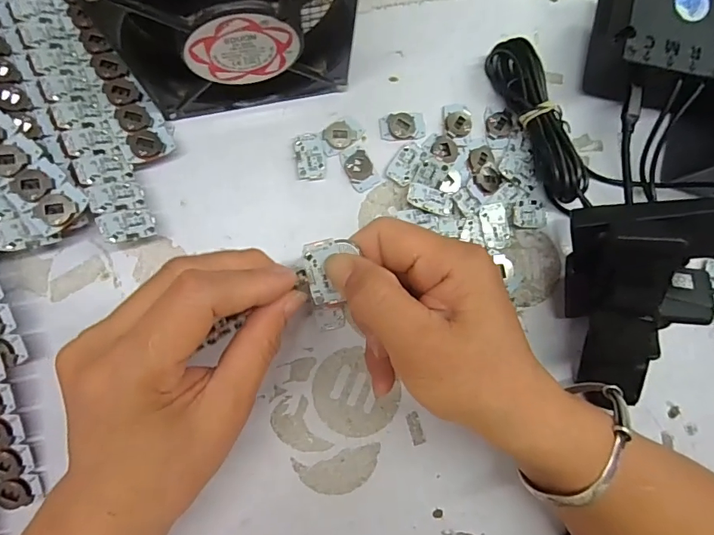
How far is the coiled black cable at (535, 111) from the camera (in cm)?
29.3
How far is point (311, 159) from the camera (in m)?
0.29
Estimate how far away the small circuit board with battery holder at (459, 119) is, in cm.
30.3
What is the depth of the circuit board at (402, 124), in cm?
30.0
